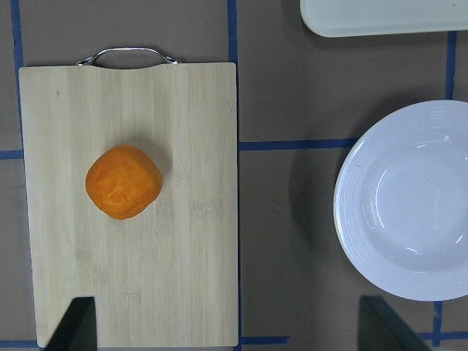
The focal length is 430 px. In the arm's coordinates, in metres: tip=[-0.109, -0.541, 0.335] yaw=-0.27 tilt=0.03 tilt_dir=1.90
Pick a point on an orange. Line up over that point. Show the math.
Orange: pixel (124, 180)
Where the gripper would land: (208, 178)
Offset right in the image ~ -0.084 m
Offset up in the image ~ 0.010 m
Image right, in the arm's axes = (cos(yaw), sin(yaw)) = (cos(-0.27), sin(-0.27)) = (0.964, -0.267)
Image up, in the arm's axes = (-sin(yaw), cos(yaw)) = (0.267, 0.964)
Move = offset right * image right + offset up * image up = -0.084 * (0.964, -0.267) + 0.010 * (0.267, 0.964) = (-0.078, 0.032) m
New position = tip + move = (-0.109, -0.541) + (-0.078, 0.032) = (-0.187, -0.509) m
Length of the move = sqrt((-0.078)**2 + 0.032**2) = 0.084 m
Lined up already (within 0.02 m)? 0.084 >= 0.02, so no
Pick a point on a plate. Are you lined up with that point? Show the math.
Plate: pixel (409, 196)
Where the gripper would land: (208, 178)
Offset right in the image ~ 0.227 m
Offset up in the image ~ -0.023 m
Image right, in the arm's axes = (cos(yaw), sin(yaw)) = (cos(-0.27), sin(-0.27)) = (0.964, -0.267)
Image up, in the arm's axes = (-sin(yaw), cos(yaw)) = (0.267, 0.964)
Move = offset right * image right + offset up * image up = 0.227 * (0.964, -0.267) + (-0.023) * (0.267, 0.964) = (0.213, -0.083) m
New position = tip + move = (-0.109, -0.541) + (0.213, -0.083) = (0.104, -0.624) m
Length of the move = sqrt(0.213**2 + (-0.083)**2) = 0.229 m
Lined up (within 0.02 m)? 0.229 >= 0.02, so no
